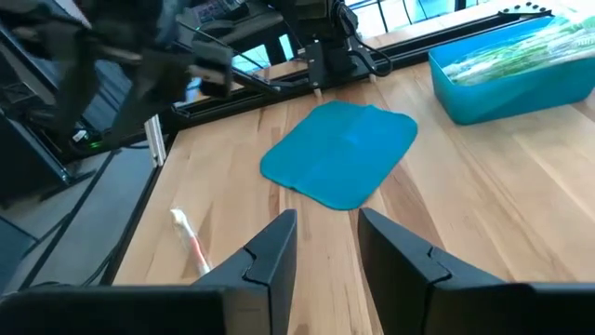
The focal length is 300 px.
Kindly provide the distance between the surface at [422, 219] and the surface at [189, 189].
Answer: I get 13.6 inches.
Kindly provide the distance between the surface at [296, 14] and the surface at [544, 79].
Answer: I get 14.9 inches.
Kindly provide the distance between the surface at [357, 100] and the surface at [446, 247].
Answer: I get 12.2 inches.
